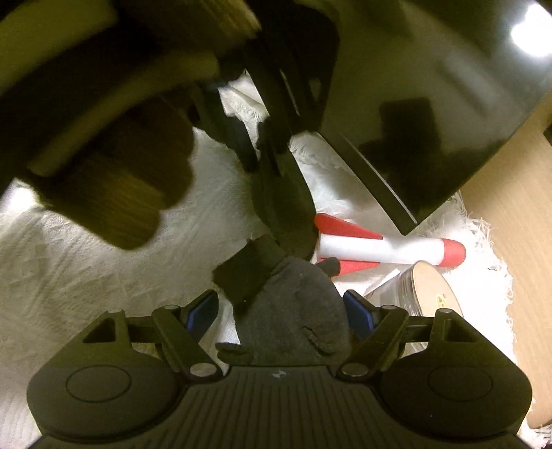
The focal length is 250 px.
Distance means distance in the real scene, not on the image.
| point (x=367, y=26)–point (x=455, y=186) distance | 19 cm |
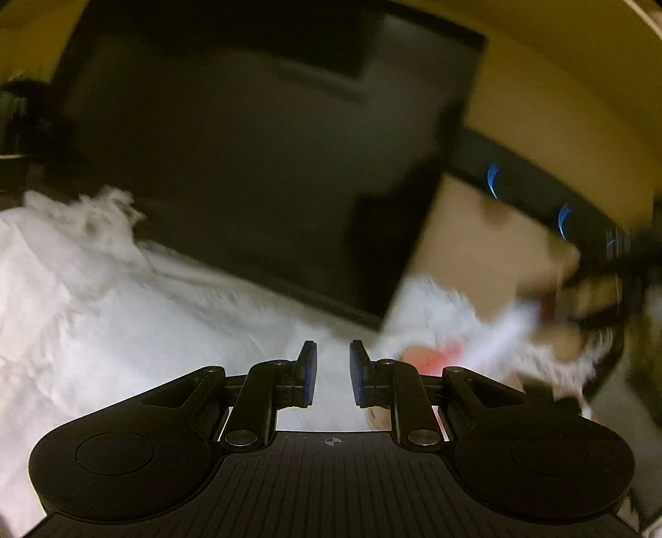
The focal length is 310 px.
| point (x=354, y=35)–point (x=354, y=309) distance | 35 cm |
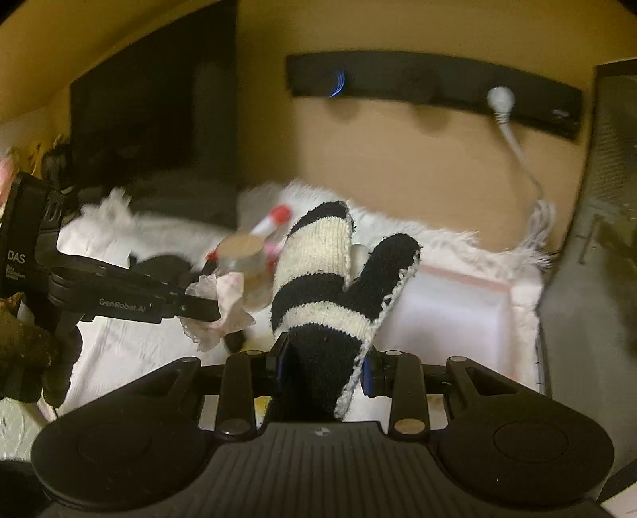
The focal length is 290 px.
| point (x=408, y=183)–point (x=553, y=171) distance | 26 cm |
